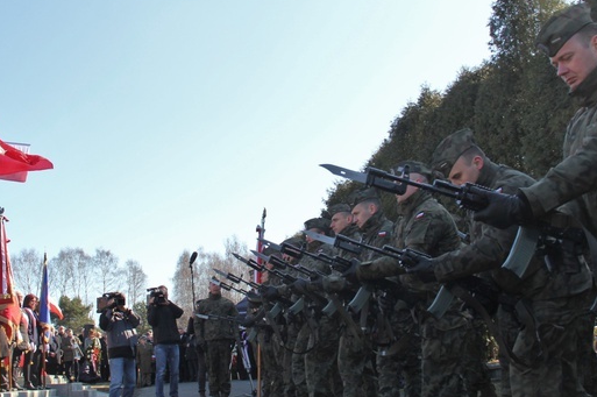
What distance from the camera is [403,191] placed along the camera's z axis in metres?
3.95

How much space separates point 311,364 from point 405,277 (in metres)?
3.61

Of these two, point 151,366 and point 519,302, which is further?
point 151,366

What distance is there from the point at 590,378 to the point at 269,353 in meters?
6.91

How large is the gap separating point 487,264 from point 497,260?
0.07 metres

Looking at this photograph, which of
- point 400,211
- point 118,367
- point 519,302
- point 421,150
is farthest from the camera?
point 421,150

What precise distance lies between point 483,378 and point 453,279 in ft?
13.4

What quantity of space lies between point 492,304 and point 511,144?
647 inches

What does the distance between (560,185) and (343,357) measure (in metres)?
5.02

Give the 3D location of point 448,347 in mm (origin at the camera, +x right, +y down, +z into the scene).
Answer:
(1201, 1192, 5987)

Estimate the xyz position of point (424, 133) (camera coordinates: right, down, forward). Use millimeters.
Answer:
(4281, -2223, 25331)

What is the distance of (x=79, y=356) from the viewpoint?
27.5m

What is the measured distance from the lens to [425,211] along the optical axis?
6274mm

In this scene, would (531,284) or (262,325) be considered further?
(262,325)

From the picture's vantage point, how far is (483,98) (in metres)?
21.8

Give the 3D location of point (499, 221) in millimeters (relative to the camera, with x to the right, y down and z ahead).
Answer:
(911, 105, 3381)

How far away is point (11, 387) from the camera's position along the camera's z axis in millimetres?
12609

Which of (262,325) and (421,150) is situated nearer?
(262,325)

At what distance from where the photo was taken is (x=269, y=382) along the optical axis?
13.2 meters

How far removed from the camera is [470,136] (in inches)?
216

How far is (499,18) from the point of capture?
21.4 m

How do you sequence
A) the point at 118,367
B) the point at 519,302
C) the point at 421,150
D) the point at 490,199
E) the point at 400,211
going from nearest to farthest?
1. the point at 490,199
2. the point at 519,302
3. the point at 400,211
4. the point at 118,367
5. the point at 421,150

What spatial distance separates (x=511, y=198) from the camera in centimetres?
336
